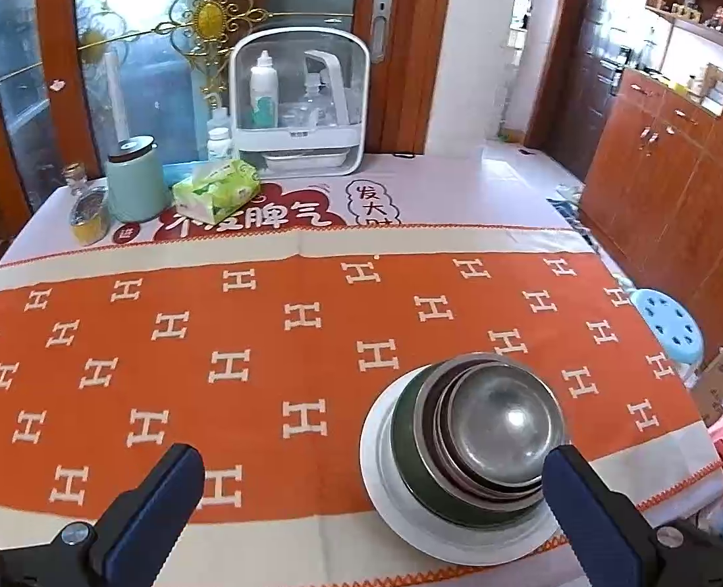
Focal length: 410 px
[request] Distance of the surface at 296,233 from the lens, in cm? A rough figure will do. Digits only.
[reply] 64
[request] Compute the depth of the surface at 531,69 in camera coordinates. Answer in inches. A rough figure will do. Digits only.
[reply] 112
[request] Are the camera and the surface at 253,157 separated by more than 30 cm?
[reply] Yes.
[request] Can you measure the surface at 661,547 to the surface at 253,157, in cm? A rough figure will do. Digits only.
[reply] 79
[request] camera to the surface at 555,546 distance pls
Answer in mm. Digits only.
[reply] 303
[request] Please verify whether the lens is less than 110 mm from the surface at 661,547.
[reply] Yes.
